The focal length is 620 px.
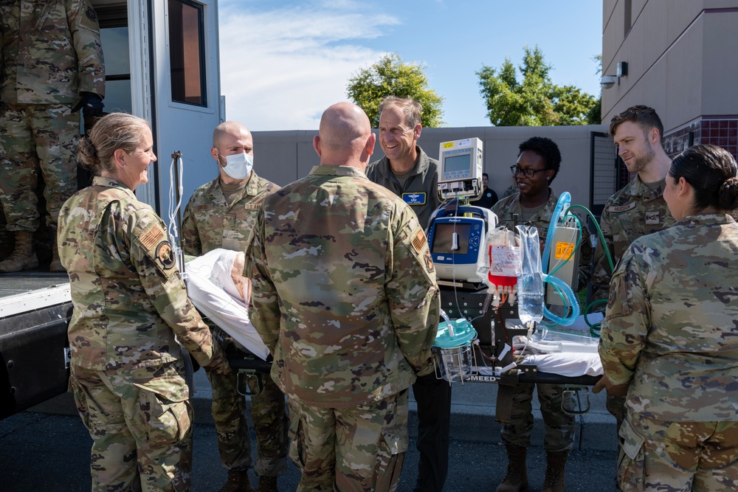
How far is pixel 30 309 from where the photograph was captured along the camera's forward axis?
2857 millimetres

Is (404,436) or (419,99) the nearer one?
(404,436)

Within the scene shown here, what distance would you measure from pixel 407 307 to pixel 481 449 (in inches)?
87.0

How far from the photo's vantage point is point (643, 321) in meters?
2.11

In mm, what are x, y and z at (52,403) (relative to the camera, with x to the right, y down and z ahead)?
(-2401, 1199, 4727)

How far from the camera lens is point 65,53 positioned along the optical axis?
4.34 m

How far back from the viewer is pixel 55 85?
168 inches

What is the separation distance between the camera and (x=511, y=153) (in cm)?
1229

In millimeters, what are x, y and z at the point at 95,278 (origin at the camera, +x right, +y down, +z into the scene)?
(-1055, 125, 2402)

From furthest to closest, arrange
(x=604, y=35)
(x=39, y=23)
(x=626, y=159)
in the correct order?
(x=604, y=35) → (x=39, y=23) → (x=626, y=159)

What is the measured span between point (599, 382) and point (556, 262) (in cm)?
58

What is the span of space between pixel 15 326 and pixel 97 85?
6.99 feet

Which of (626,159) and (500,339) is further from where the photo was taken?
(626,159)

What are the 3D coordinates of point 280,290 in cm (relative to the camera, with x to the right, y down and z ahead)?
(-32, 16, 223)

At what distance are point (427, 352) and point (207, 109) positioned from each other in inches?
130

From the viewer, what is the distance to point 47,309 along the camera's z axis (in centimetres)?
296

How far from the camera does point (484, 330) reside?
255cm

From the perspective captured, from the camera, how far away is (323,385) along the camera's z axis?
2180 mm

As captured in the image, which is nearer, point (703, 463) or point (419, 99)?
point (703, 463)

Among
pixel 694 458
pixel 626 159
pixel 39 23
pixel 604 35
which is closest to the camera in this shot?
pixel 694 458

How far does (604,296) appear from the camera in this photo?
3.45m

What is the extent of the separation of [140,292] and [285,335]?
65 centimetres

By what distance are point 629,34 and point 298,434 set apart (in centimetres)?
1008
